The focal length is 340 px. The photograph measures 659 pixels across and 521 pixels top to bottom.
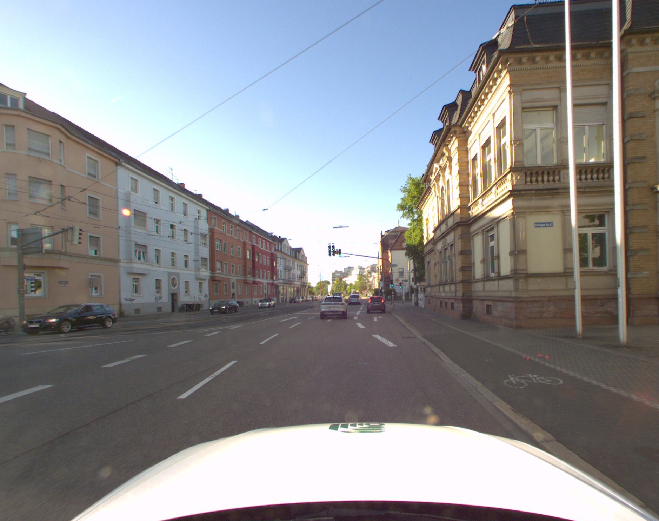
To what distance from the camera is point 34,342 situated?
12.6 meters

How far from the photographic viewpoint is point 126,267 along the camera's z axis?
34.8 m

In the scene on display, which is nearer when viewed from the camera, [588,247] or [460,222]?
[588,247]

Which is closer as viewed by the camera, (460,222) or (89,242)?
(460,222)

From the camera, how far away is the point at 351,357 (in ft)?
26.0

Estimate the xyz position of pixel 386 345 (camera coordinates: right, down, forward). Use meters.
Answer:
(1.71, 2.50, 9.85)

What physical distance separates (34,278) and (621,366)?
105 ft

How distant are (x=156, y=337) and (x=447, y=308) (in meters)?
16.0

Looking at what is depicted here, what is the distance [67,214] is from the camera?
29.1m

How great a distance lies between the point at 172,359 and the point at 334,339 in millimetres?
4990

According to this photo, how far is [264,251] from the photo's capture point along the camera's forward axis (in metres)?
78.9

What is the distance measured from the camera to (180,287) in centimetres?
4414

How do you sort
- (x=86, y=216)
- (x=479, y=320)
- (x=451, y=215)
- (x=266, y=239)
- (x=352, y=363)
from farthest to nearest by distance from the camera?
(x=266, y=239)
(x=86, y=216)
(x=451, y=215)
(x=479, y=320)
(x=352, y=363)

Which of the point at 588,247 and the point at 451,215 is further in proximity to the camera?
the point at 451,215

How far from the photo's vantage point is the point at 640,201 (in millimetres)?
11378

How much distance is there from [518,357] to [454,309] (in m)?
12.6

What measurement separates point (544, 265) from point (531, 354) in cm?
658

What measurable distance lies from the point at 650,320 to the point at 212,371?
552 inches

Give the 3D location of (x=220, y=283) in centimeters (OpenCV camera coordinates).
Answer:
(-1719, 381, 5560)

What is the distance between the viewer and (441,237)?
73.2ft

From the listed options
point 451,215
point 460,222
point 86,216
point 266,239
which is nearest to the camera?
point 460,222

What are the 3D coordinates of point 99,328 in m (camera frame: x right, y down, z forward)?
(-12.58, 3.76, 19.41)

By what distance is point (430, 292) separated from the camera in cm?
2991
